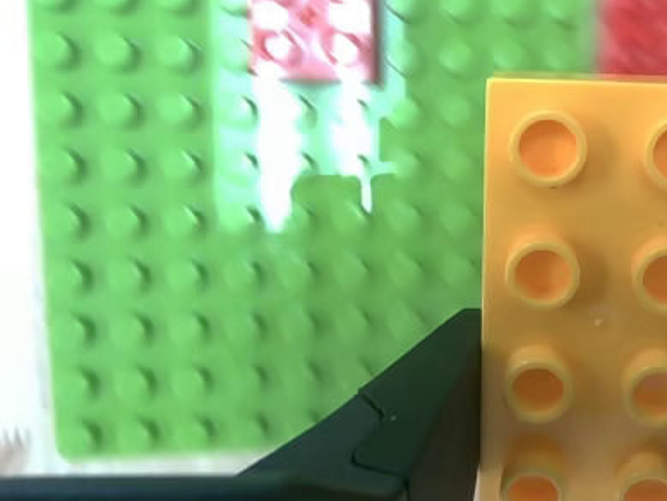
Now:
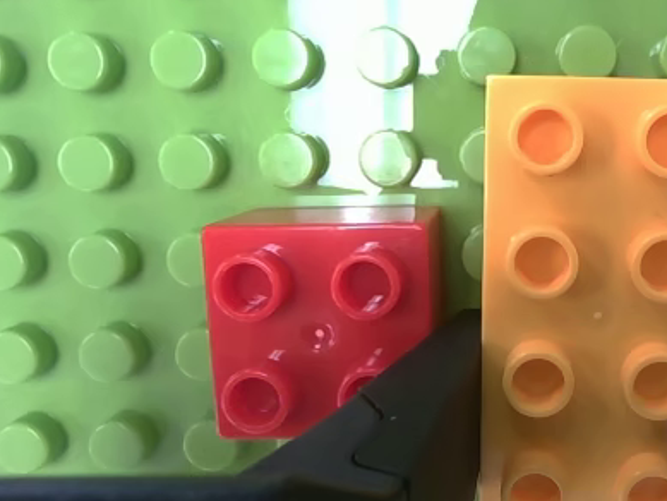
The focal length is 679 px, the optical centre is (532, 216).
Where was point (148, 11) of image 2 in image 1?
out of view
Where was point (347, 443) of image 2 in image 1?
on the gripper
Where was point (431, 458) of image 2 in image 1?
on the gripper
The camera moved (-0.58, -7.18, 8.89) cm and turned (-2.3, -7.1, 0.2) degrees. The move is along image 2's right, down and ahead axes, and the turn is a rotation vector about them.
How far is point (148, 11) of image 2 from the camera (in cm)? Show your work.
Match in image 1: out of view, so can't triangulate
Depth by eye ≈ 11.0 cm
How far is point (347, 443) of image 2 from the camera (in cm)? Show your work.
Match in image 1: it moves with the camera, so can't triangulate
Depth by eye ≈ 6.2 cm
